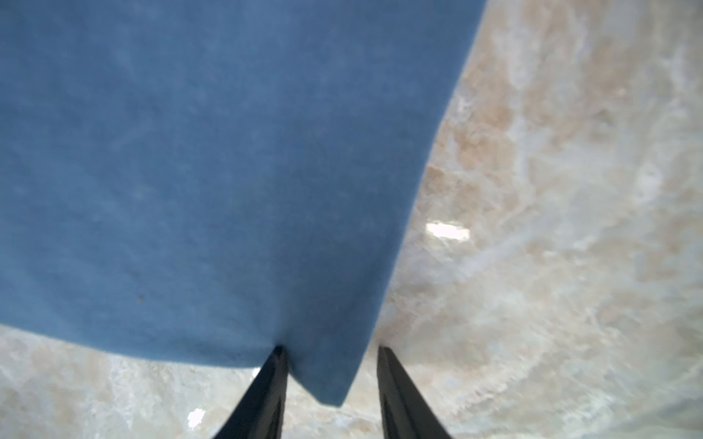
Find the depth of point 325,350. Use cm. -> 10.1 cm
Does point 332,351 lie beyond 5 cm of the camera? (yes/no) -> yes
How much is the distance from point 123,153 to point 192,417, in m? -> 0.122 m
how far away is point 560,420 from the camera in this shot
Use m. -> 0.104 m
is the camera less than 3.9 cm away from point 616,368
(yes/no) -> no
